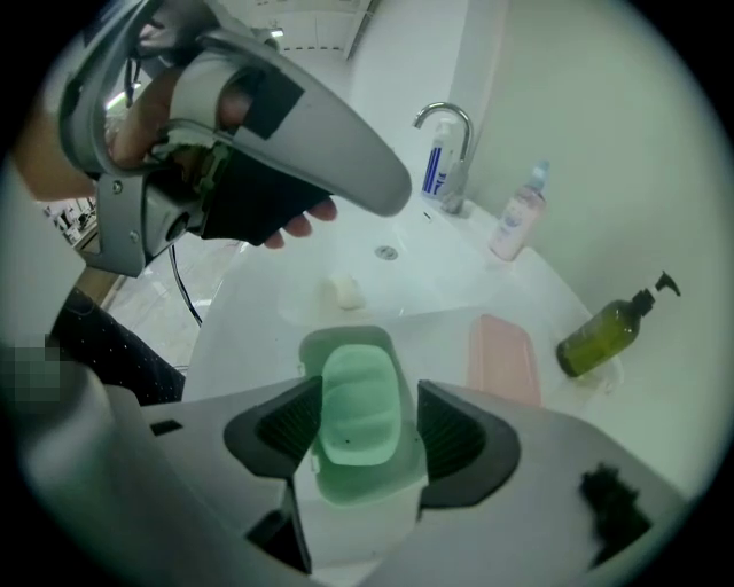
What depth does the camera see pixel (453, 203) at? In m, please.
About 0.37 meters
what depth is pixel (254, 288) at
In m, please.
About 0.17 meters
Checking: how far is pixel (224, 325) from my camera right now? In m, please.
About 0.13 meters
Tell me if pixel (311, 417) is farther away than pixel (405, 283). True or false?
False
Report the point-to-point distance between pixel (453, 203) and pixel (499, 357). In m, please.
About 0.38 meters
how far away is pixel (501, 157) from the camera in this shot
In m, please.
About 0.40 meters
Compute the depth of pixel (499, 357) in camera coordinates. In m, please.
About 0.15 meters
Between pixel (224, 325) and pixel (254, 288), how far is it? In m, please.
About 0.05 meters
